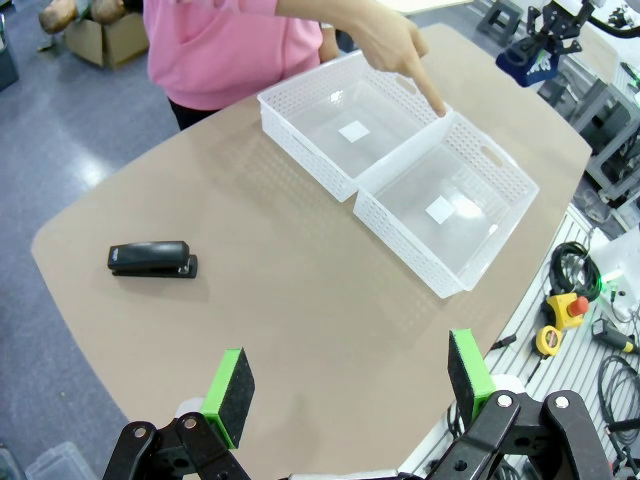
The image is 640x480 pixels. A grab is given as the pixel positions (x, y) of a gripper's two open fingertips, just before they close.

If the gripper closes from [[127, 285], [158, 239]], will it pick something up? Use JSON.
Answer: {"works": true}

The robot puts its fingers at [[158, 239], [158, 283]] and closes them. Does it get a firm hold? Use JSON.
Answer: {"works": true}

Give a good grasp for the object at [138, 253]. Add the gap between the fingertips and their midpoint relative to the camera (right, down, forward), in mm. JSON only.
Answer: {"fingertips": [[150, 287], [151, 238]], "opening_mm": 70, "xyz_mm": [-223, 21, 439]}

